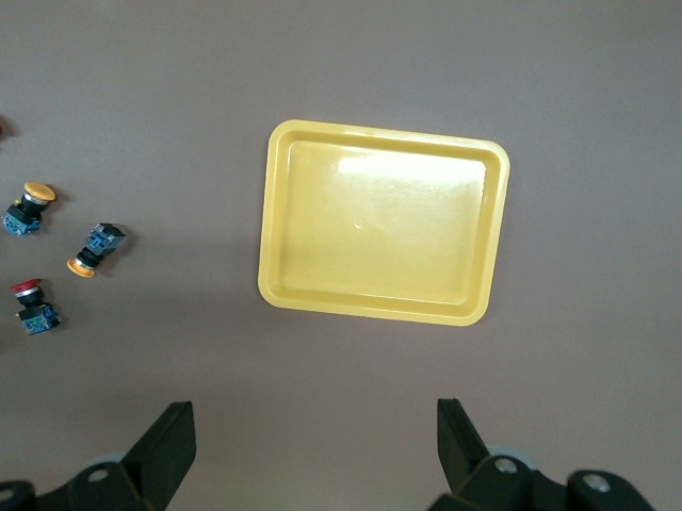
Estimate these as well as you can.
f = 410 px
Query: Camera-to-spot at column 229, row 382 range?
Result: 64.4 cm
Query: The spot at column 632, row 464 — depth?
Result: 64.9 cm
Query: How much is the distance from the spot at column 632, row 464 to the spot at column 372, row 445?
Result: 41.4 cm
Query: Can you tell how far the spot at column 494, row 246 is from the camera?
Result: 57.8 cm
